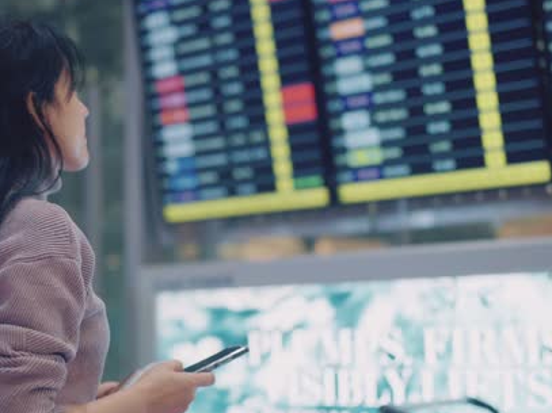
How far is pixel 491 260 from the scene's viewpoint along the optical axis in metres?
2.30

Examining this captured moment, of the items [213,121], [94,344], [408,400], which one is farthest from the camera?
[213,121]

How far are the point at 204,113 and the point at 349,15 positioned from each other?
1.76ft

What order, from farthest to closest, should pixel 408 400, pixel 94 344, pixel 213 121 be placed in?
pixel 213 121, pixel 408 400, pixel 94 344

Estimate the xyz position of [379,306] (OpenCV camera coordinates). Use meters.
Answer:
(0.26, 0.26, 2.45)

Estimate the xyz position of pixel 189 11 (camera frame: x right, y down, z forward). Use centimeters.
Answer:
(-26, -59, 284)

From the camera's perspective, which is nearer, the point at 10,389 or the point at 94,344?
the point at 10,389

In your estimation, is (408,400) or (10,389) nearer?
(10,389)

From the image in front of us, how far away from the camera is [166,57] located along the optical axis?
2.90 meters

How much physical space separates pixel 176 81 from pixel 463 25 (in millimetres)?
900

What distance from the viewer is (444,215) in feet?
8.64

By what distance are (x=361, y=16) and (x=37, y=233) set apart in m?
1.52

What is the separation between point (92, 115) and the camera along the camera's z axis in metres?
3.37

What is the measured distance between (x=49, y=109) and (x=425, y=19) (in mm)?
1338

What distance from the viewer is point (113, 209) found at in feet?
11.8

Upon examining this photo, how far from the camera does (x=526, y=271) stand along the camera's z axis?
2268 mm

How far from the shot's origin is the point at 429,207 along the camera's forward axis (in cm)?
260

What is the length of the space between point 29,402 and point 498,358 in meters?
1.38

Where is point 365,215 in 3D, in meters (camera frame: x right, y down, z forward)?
(0.25, 0.03, 2.69)

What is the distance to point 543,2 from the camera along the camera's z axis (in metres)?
2.37

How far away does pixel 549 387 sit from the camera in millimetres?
2227

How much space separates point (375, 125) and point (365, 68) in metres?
0.16

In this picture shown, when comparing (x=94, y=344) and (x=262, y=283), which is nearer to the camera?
(x=94, y=344)
